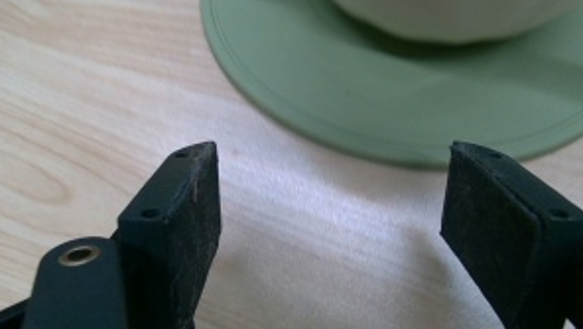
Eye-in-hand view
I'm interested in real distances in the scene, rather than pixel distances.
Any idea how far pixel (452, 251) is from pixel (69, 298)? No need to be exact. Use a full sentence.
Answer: The vector from pixel (452, 251) to pixel (69, 298) has a length of 0.09 meters.
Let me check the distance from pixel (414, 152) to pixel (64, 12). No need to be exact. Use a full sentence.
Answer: The distance separating pixel (414, 152) and pixel (64, 12) is roughly 0.14 meters.
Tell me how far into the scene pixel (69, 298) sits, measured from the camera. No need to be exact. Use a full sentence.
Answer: The distance from the camera to pixel (69, 298) is 0.05 meters.
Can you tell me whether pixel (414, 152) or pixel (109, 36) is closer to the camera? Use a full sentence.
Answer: In this photo, of pixel (414, 152) and pixel (109, 36), the one closer to the camera is pixel (414, 152).
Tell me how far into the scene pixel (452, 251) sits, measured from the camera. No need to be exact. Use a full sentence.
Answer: From the viewpoint of this photo, pixel (452, 251) is 0.11 meters away.
